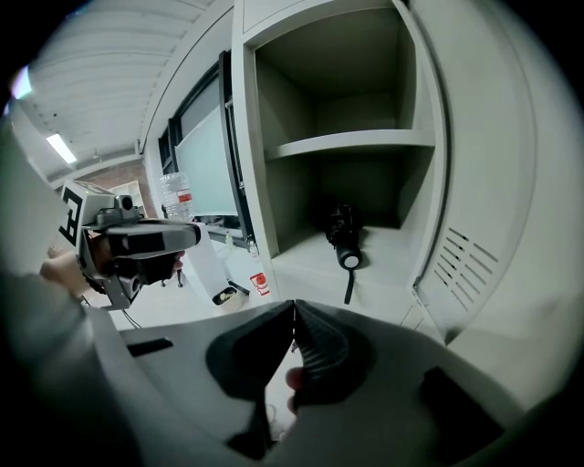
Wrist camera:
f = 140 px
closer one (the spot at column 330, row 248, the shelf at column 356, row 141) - The shelf at column 356, row 141
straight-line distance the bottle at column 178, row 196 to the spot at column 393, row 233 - 138 centimetres
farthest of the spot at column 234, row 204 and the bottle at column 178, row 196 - The spot at column 234, row 204
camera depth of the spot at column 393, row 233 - 31 centimetres
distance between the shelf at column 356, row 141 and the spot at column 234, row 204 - 152 centimetres
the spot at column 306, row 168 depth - 41 centimetres
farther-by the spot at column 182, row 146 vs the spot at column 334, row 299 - 150 centimetres
